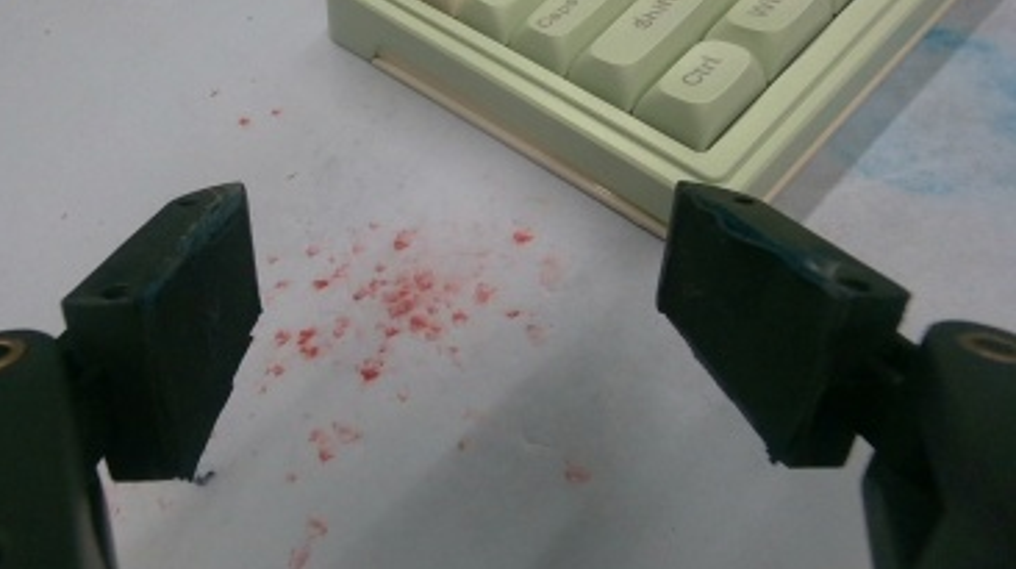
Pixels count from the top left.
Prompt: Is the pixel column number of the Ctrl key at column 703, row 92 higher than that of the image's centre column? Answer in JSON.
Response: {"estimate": "yes"}

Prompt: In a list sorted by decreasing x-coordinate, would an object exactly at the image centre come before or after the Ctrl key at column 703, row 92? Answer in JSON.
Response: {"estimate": "after"}

